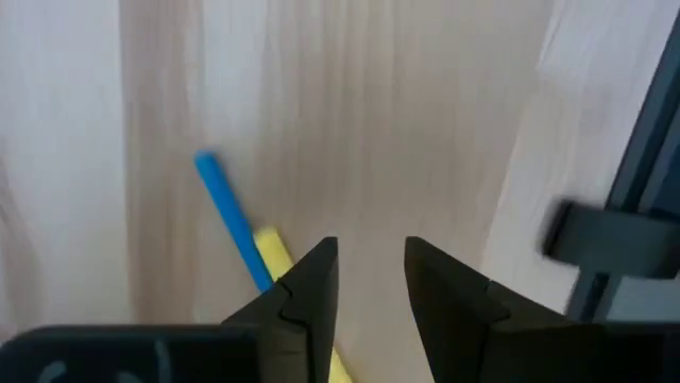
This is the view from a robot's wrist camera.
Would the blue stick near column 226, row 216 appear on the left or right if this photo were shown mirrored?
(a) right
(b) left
(a) right

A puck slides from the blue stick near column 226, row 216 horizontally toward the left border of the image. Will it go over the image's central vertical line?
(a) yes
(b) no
(b) no

